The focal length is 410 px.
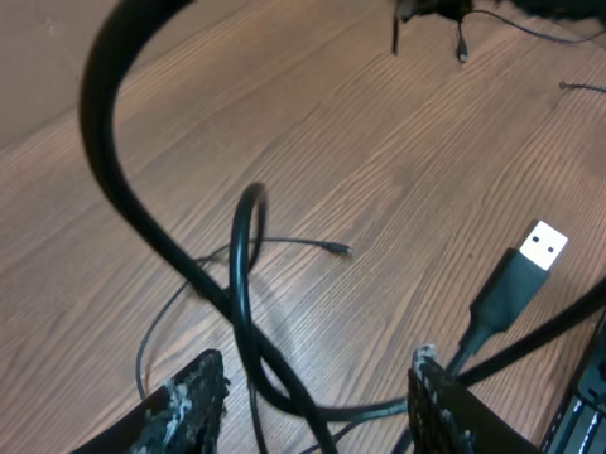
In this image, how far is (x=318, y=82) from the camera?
670 mm

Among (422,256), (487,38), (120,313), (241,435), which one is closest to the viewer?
(241,435)

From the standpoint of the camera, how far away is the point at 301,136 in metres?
0.612

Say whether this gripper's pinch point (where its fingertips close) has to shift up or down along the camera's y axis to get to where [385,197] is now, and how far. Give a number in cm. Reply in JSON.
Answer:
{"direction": "up", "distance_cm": 7.5}

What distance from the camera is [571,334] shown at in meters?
0.483

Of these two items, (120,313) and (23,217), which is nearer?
(120,313)

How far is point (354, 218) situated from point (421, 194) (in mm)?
106

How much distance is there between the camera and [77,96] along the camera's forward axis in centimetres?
61.5

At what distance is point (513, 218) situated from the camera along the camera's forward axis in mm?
560

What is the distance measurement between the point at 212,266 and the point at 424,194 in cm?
30.4

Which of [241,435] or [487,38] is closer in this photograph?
[241,435]

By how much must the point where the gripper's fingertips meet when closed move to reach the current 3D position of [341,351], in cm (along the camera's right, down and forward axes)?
(4.0, 10.7, 36.7)

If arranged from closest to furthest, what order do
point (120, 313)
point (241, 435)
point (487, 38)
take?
point (241, 435) < point (120, 313) < point (487, 38)

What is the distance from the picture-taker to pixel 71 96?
0.609m

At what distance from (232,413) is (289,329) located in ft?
0.343

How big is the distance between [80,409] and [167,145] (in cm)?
34.6

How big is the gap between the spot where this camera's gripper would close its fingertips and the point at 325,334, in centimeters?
38.6

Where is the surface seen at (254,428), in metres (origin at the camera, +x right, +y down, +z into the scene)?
(-0.049, 0.206, 0.420)

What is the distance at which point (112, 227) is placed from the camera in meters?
0.525

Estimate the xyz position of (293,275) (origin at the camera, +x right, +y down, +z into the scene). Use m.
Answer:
(-0.011, 0.059, 0.504)

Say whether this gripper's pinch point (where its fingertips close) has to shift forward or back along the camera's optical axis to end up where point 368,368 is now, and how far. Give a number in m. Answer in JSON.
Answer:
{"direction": "forward", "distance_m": 0.359}

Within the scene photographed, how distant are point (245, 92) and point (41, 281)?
385 mm

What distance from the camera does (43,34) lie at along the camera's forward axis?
530 millimetres

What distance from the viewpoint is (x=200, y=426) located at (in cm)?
7.9

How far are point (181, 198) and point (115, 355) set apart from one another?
206 millimetres

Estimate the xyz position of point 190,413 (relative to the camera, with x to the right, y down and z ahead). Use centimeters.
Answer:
(-2.0, 3.2, 7.2)

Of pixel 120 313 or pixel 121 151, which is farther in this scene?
pixel 121 151
